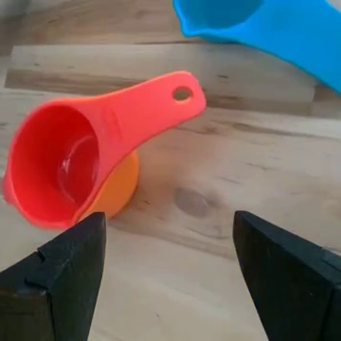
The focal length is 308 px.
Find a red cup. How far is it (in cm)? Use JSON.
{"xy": [72, 166], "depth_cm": 23.7}
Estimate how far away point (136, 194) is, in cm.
22.8
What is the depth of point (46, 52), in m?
0.29
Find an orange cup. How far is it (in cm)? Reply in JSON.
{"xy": [119, 185], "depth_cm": 20.3}
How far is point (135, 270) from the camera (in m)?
0.22
